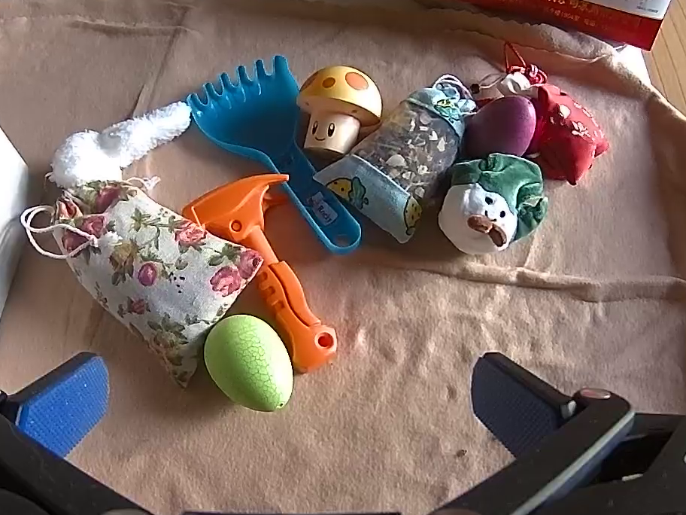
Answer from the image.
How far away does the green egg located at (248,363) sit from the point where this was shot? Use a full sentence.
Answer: Measured from the camera, the green egg located at (248,363) is 32.0 centimetres away.
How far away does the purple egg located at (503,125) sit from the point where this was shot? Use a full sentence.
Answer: Measured from the camera, the purple egg located at (503,125) is 35.5 centimetres away.
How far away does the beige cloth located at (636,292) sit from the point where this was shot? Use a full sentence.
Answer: Measured from the camera, the beige cloth located at (636,292) is 35.3 centimetres away.
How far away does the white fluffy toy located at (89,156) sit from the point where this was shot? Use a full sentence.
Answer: Measured from the camera, the white fluffy toy located at (89,156) is 36.4 centimetres away.
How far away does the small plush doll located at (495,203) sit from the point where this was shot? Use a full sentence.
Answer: Measured from the camera, the small plush doll located at (495,203) is 32.9 centimetres away.
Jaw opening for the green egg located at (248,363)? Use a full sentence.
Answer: To fit around the green egg located at (248,363), the fingers should spread 6.2 centimetres.
